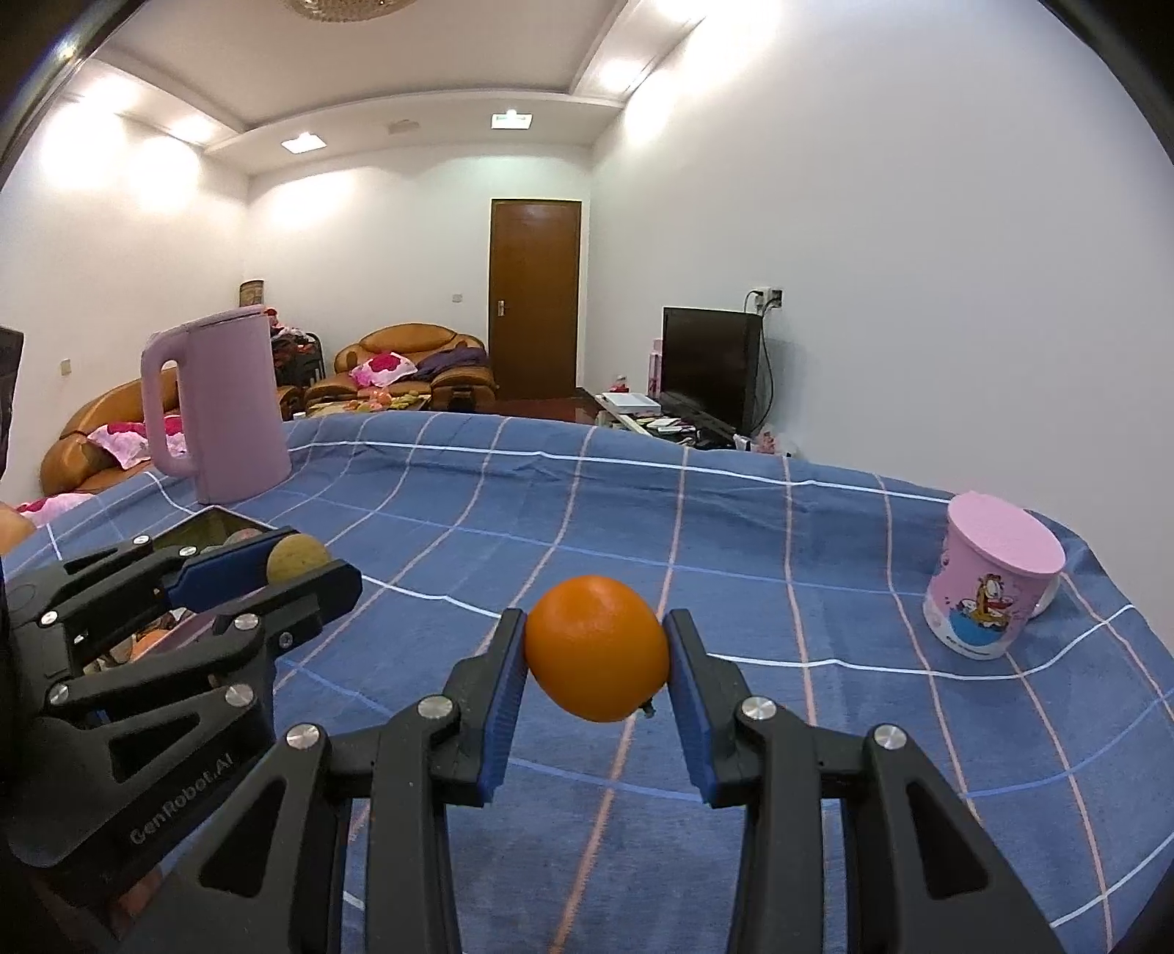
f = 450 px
Q: After swapping the pink cartoon cup at <963, 597> with the round orange citrus fruit at <596, 647>, is the round orange citrus fruit at <596, 647> on the left or right side of the pink cartoon cup at <963, 597>, as seen by the camera?
A: right
Q: Which way should a wrist camera swing, left or right, to re-center its view from the round orange citrus fruit at <596, 647> to the pink cartoon cup at <963, 597>?
A: right
Q: First claim: the round orange citrus fruit at <596, 647> is nearer the camera than the pink cartoon cup at <963, 597>. Second claim: the pink cartoon cup at <963, 597> is nearer the camera than the round orange citrus fruit at <596, 647>. Which is true, the first claim or the second claim?
A: the first claim
Q: Would the blue checked cloth at <800, 571> have to move rightward in the picture to reach its centre?
A: no
Q: Sorting the image centre and the blue checked cloth at <800, 571> by x ascending, which comes first, the object or the centre?
A: the centre
